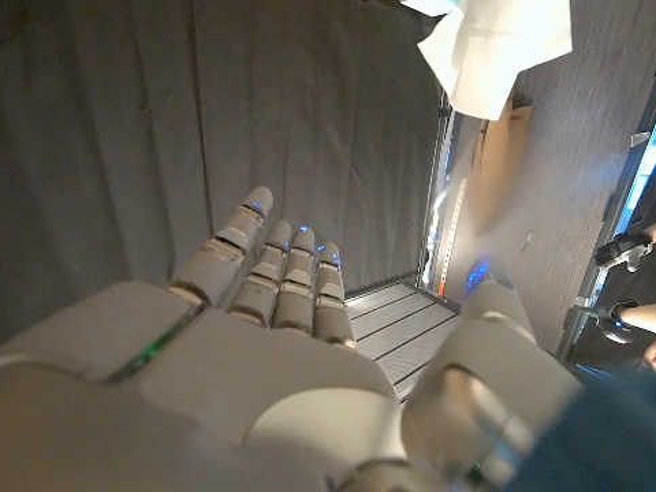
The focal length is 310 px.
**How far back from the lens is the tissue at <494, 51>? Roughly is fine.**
4 inches

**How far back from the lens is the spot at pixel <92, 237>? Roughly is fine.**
22 inches

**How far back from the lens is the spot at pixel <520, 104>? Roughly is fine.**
68 inches

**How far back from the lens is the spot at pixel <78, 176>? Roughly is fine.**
21 inches

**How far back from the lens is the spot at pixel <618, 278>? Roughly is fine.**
54 inches

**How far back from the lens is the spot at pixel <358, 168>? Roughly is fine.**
35 inches

